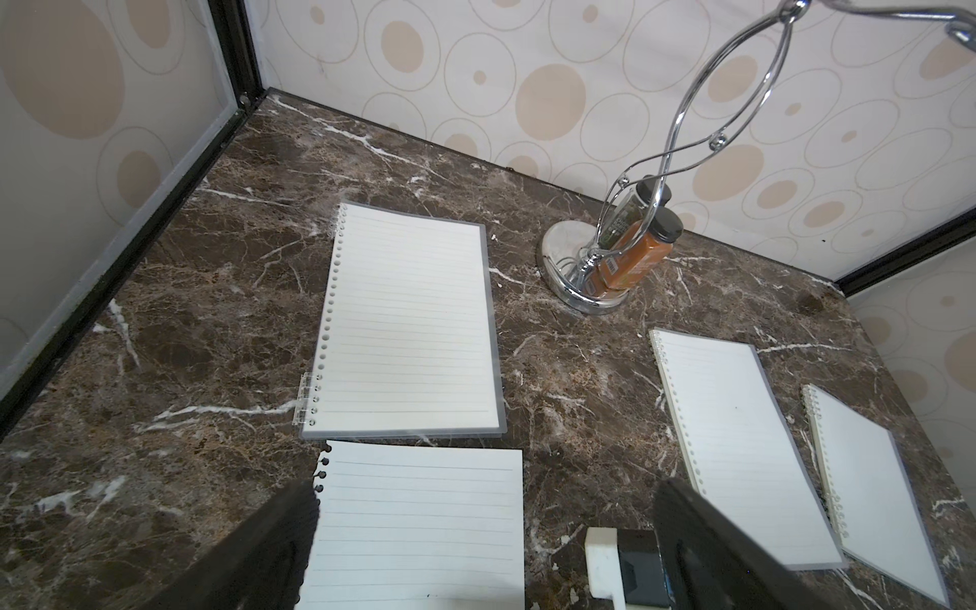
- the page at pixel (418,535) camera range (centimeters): 28.3
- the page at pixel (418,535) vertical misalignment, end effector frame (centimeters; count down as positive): 20.0
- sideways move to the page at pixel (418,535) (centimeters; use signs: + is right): -5.4
